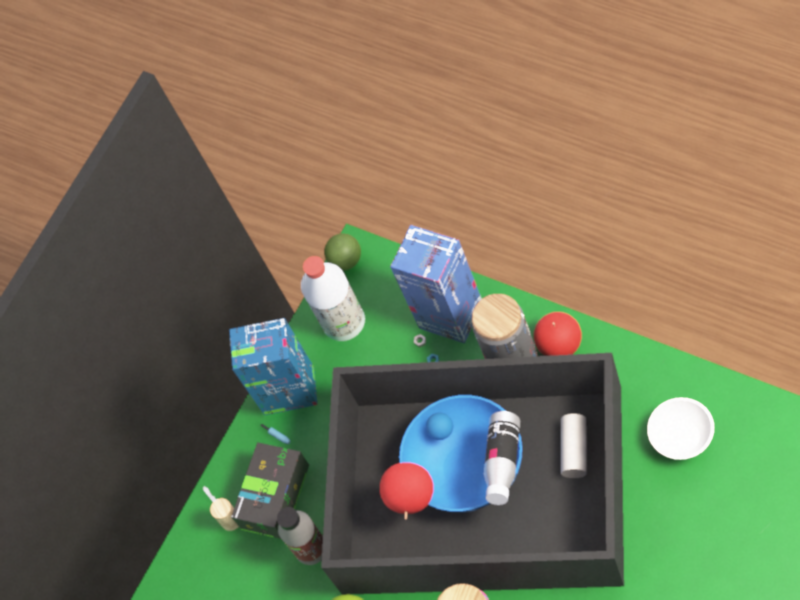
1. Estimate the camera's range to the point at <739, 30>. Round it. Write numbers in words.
thirteen feet
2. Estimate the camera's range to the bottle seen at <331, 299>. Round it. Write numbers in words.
nine feet
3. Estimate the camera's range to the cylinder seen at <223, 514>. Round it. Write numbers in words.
nine feet
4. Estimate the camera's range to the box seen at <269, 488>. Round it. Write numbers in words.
nine feet
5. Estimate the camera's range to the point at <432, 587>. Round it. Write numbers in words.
nine feet
